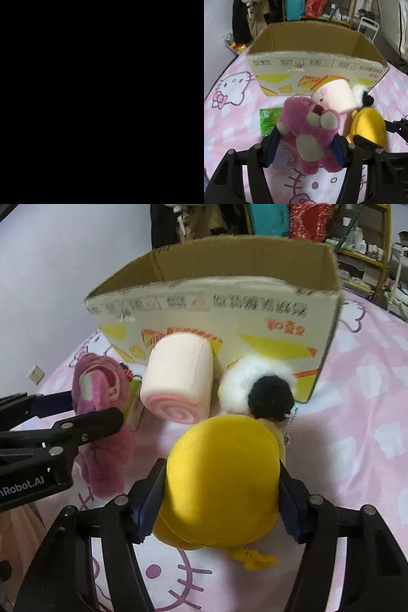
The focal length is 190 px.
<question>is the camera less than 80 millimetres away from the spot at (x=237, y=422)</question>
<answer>No</answer>
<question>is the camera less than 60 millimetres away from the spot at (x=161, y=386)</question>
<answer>No</answer>
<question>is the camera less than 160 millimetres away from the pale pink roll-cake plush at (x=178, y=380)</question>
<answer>Yes</answer>
